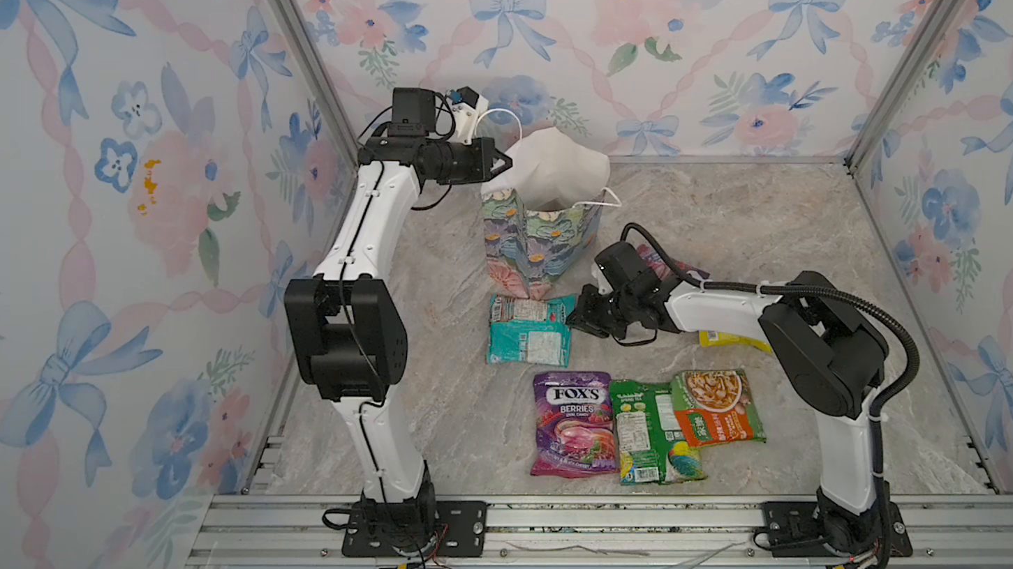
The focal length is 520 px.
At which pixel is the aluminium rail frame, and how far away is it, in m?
(537, 552), 0.741 m
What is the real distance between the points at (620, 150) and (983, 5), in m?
0.721
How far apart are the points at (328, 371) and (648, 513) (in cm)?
52.6
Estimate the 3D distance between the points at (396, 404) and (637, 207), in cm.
70.9
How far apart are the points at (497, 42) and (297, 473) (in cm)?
82.5
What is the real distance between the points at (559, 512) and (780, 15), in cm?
95.1
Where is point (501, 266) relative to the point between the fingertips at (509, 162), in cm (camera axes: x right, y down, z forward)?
-2.8, 18.8, 9.9
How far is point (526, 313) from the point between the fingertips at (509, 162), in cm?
27.5
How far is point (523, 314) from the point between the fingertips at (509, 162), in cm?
27.6
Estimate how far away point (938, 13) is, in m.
0.951
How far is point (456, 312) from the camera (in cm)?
98.1
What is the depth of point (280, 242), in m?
0.961
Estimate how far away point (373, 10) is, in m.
0.976
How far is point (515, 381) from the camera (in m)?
0.900
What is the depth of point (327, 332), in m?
0.535
